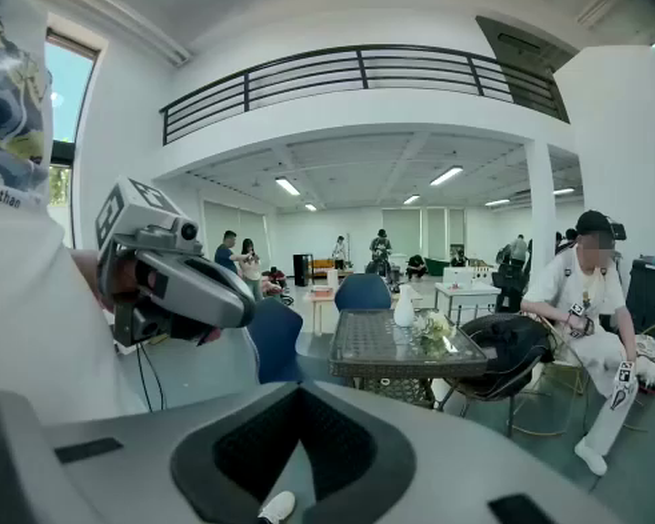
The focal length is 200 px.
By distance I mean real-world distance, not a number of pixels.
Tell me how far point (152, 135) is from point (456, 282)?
484.4 centimetres

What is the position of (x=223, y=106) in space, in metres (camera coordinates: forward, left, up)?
(2.322, 1.413, 2.297)

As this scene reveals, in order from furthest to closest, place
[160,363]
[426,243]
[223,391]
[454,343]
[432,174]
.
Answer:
[426,243] → [432,174] → [160,363] → [223,391] → [454,343]

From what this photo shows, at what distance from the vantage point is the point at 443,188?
5.405m

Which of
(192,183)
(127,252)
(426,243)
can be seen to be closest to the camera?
(127,252)

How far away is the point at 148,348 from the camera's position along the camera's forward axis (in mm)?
1942

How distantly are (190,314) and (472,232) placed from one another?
723.9 cm

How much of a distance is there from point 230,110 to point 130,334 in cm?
335.0

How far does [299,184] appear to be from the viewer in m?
4.798

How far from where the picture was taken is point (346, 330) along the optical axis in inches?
39.64

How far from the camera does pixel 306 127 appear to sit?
2.115 meters

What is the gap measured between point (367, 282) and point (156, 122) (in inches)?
157.35

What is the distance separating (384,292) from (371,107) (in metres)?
2.024

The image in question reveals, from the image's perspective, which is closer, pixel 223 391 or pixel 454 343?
pixel 454 343

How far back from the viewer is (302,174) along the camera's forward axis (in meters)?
4.151

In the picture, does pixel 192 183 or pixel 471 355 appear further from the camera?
pixel 192 183

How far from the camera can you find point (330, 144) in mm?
3007

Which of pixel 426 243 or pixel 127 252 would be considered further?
pixel 426 243

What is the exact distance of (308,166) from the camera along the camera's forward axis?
374.1 centimetres

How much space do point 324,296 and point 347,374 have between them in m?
1.709

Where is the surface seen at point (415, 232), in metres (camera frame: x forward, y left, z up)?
(6.067, -2.713, 0.931)

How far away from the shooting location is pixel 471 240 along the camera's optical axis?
5671mm

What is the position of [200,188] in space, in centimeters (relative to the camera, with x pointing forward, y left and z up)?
(356.0, 252.3, 155.8)
